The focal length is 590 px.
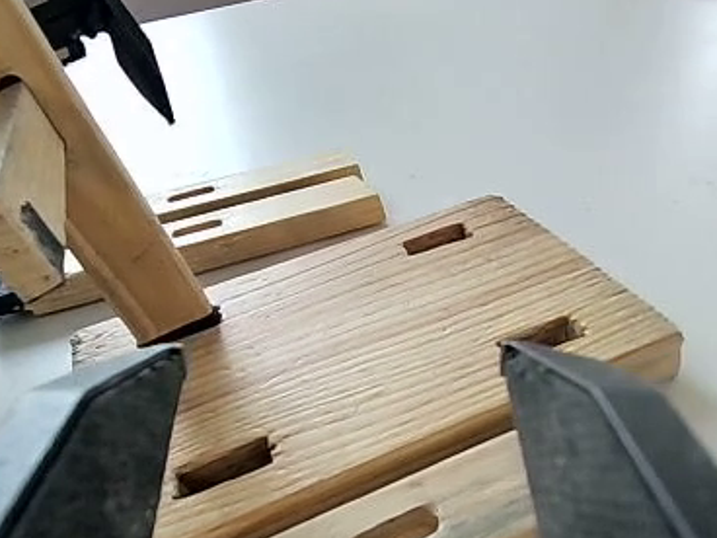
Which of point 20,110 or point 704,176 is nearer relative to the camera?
point 20,110

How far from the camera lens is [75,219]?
0.725 ft

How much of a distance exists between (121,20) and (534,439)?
0.310 metres

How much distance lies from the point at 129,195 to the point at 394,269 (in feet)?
0.385

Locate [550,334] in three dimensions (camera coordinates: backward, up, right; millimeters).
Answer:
(-234, -26, 77)

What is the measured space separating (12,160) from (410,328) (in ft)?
0.485

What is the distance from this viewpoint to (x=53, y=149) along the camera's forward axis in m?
0.196

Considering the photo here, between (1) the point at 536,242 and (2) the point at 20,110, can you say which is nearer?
(2) the point at 20,110

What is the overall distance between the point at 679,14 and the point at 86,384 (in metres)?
0.663

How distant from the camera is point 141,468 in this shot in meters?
0.082

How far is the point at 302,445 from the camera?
0.650ft

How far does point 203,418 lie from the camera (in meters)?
0.217

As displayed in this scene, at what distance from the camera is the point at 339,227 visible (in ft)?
1.144

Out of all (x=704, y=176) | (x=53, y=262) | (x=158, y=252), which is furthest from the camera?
(x=704, y=176)

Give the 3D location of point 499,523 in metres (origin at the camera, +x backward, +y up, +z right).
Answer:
(-0.171, -0.076, 0.042)

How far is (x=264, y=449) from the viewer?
206 millimetres

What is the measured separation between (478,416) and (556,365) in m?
0.122

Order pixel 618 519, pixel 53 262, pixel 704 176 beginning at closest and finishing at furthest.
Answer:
pixel 618 519, pixel 53 262, pixel 704 176

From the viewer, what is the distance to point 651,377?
22.8 cm

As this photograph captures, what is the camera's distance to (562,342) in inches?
9.31

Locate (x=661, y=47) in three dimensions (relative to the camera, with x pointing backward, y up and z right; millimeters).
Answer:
(-529, 189, 262)

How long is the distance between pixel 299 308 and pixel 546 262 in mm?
112

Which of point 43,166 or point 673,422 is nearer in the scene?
point 673,422
